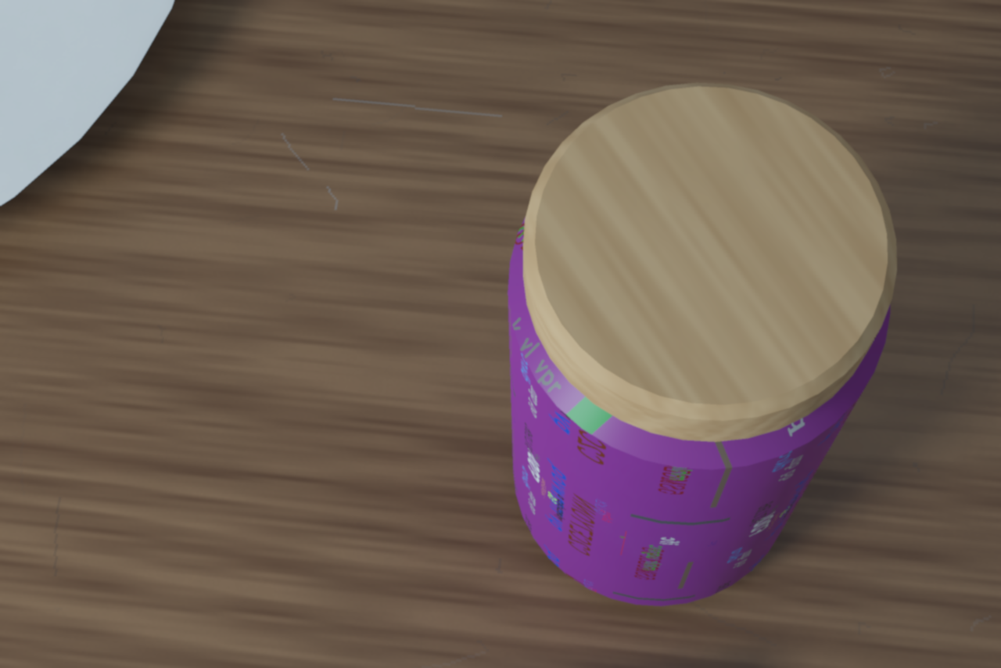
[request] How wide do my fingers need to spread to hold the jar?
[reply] 6.5 centimetres
